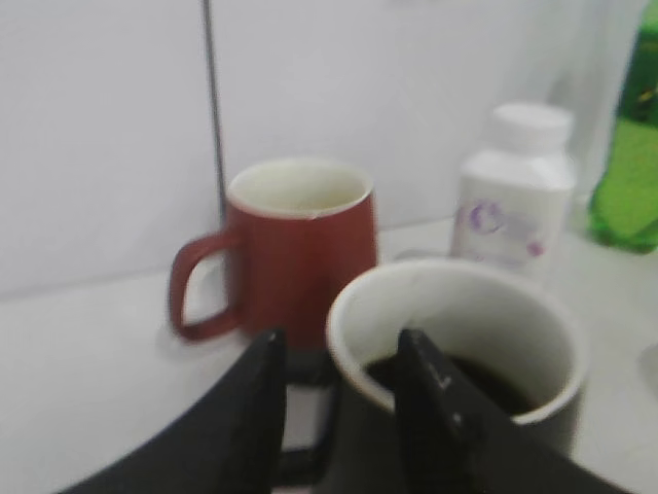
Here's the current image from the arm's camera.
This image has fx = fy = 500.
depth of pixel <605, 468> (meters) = 0.215
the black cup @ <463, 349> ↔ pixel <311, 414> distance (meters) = 0.082
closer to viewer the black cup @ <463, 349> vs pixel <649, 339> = black cup @ <463, 349>
